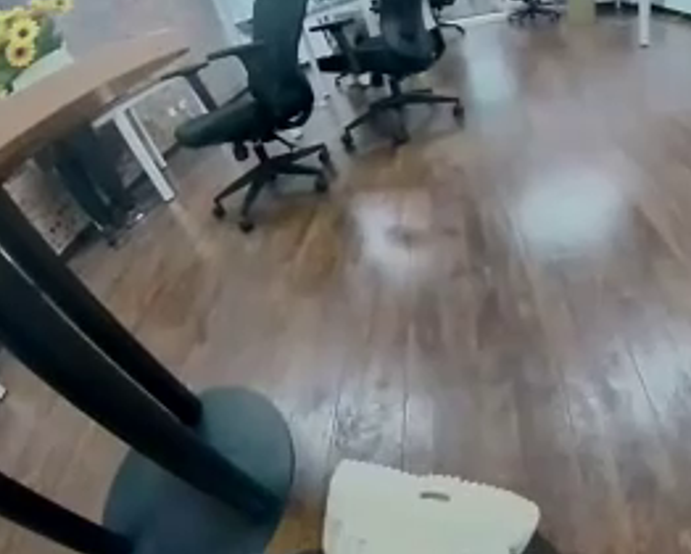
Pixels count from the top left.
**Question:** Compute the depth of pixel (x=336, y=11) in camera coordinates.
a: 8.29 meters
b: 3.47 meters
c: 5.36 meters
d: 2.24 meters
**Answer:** d

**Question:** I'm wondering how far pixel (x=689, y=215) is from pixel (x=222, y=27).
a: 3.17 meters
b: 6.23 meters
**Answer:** b

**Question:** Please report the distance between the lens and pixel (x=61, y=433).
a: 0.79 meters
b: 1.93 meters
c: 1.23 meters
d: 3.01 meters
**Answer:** c

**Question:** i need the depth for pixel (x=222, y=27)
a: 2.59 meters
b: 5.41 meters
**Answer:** b

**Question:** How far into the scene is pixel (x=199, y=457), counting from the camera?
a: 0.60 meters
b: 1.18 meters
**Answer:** a

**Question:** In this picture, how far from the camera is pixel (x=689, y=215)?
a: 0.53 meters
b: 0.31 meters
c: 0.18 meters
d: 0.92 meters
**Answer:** d

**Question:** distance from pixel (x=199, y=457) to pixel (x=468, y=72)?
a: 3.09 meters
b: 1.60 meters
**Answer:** a

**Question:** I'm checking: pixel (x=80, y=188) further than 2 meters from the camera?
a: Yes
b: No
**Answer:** a

